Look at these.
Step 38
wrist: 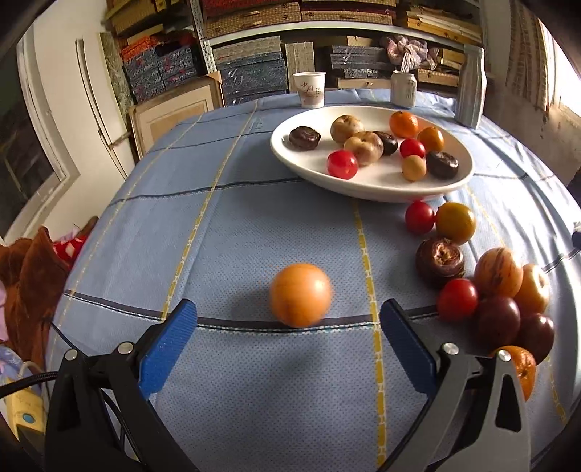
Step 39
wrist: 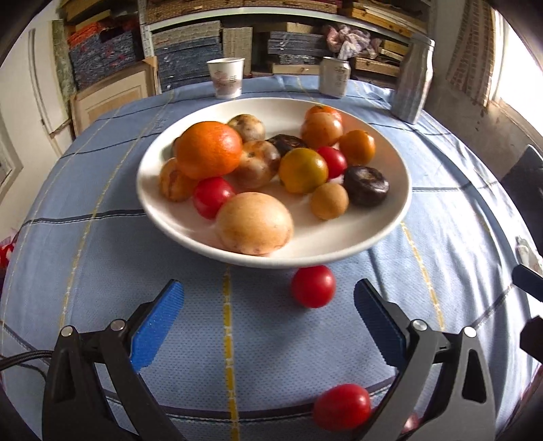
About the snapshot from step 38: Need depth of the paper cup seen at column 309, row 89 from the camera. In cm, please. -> The paper cup seen at column 309, row 89 sits about 40.2 centimeters away.
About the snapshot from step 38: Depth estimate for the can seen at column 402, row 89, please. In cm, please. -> Its depth is about 37.8 centimeters.
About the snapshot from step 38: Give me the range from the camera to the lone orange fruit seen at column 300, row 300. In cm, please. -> Depth: 12.1 centimeters.
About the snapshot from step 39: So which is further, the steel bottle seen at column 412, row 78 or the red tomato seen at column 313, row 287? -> The steel bottle lies farther out.
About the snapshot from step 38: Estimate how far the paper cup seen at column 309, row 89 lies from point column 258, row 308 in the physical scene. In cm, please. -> It comes to 45.4 centimeters.
